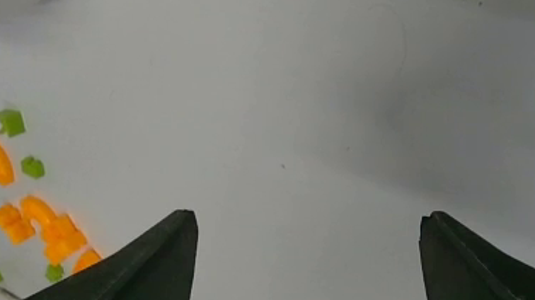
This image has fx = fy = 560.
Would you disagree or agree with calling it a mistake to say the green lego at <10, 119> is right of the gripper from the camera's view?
agree
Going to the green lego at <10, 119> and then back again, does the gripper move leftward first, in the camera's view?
yes
